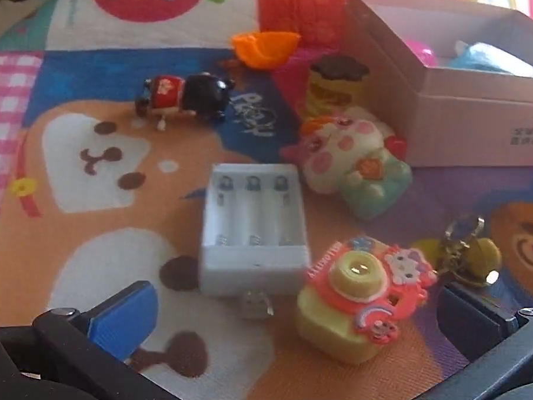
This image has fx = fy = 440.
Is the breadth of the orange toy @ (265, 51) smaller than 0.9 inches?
no
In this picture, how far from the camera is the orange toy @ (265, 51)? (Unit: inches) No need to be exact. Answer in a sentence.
The camera is 14 inches from the orange toy @ (265, 51).
